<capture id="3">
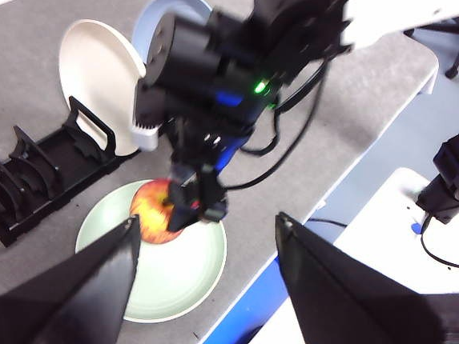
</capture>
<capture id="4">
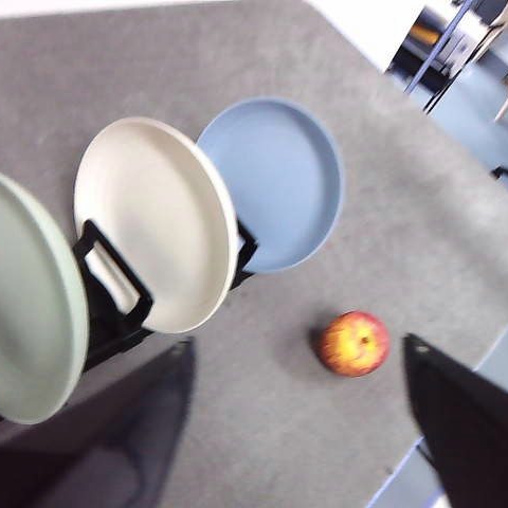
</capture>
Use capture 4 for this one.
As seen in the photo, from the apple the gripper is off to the left.
